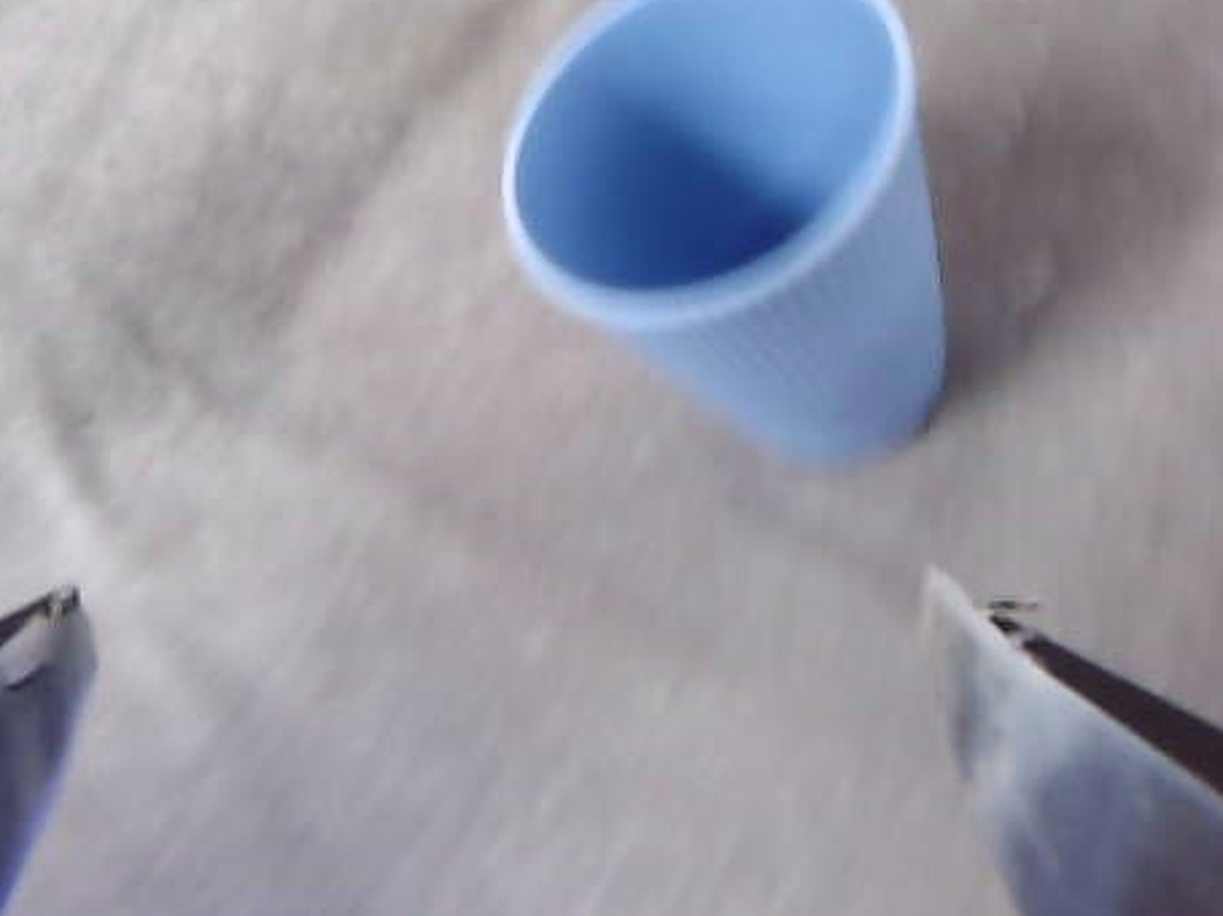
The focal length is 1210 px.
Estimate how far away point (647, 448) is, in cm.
33.7
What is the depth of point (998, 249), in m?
0.312
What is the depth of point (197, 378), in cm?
43.1
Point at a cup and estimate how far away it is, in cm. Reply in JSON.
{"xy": [717, 189], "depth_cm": 29.8}
